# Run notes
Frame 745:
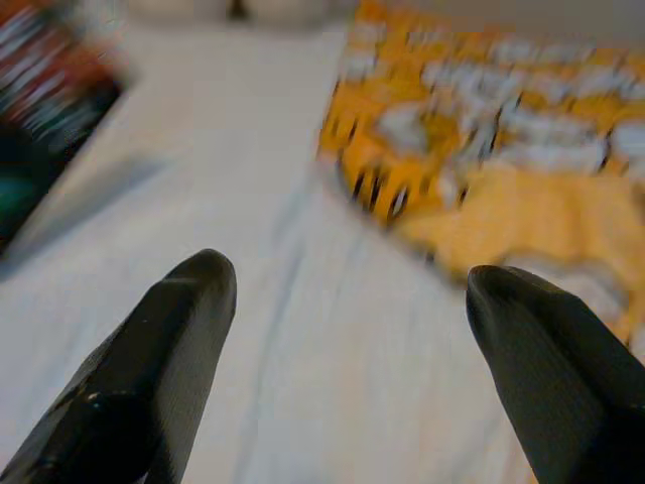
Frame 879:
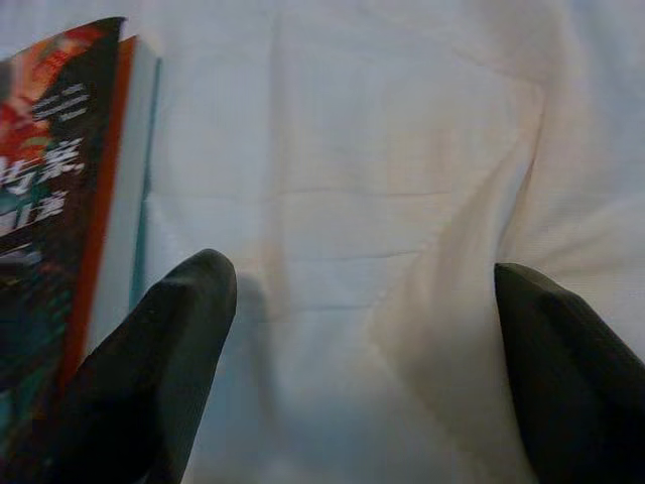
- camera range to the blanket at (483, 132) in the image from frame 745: 0.51 metres.
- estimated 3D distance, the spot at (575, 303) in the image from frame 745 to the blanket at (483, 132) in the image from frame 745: 0.49 metres.
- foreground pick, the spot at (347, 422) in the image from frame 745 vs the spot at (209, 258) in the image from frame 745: The spot at (209, 258) in the image from frame 745.
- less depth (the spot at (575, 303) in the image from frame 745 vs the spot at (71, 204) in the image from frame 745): The spot at (575, 303) in the image from frame 745.
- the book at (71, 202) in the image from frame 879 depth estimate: 0.13 metres.
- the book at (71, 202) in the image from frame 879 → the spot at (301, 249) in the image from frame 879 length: 0.08 metres.
